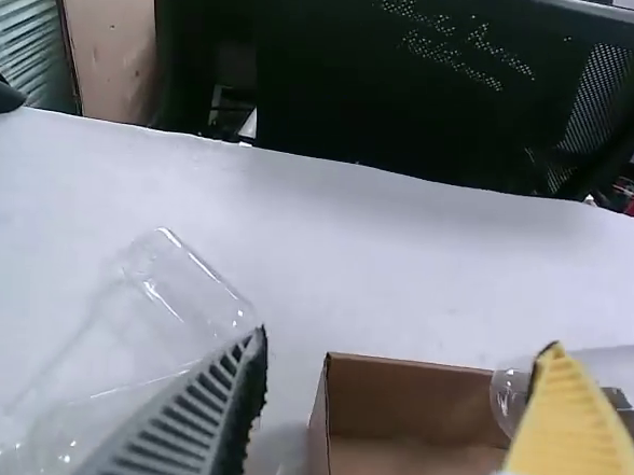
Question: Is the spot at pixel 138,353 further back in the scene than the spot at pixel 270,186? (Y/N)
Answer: N

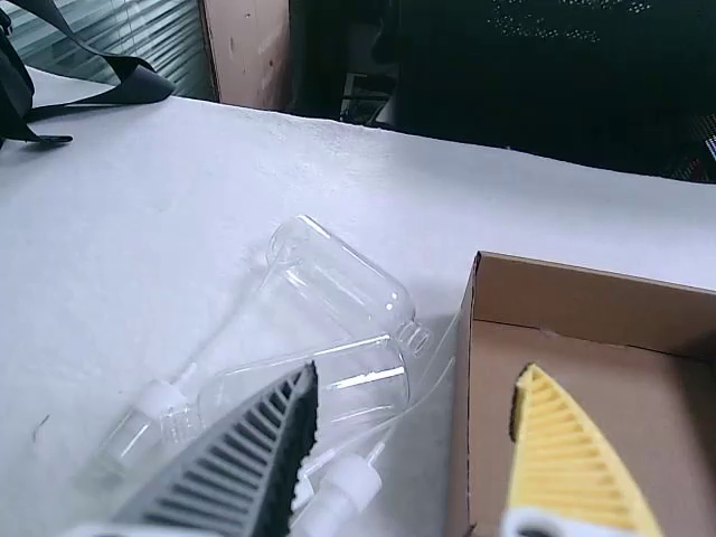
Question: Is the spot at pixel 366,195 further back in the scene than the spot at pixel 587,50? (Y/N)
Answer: N

